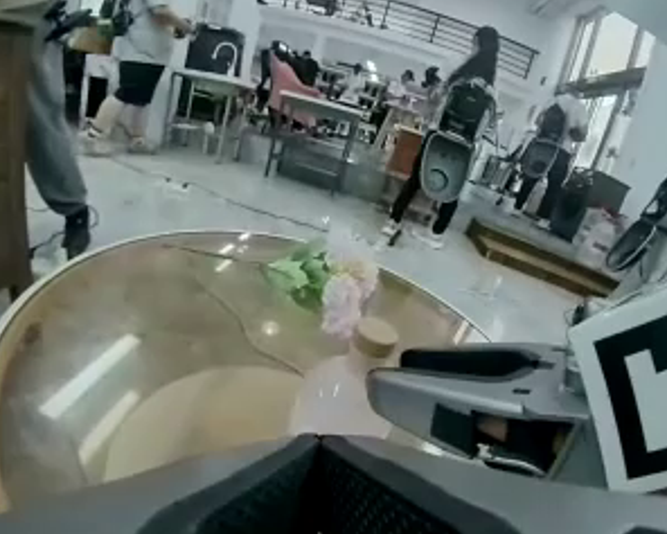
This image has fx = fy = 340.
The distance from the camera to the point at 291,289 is 38.7 centimetres.
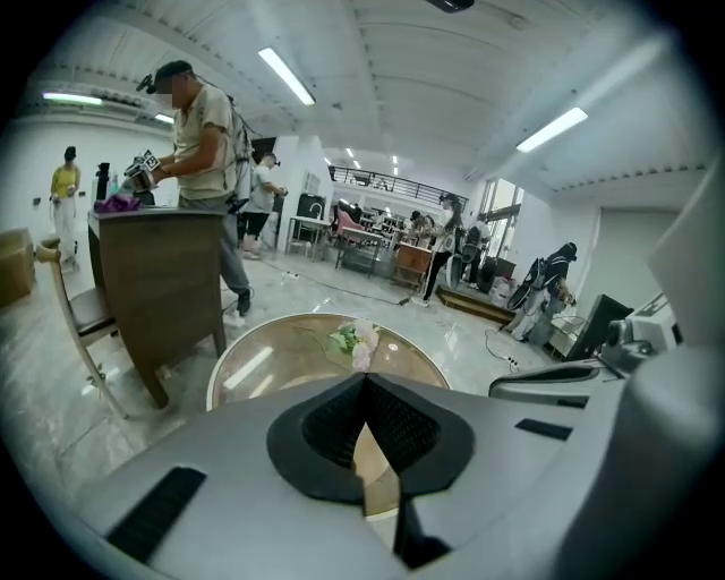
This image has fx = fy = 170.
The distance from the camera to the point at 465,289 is 316.2 centimetres.
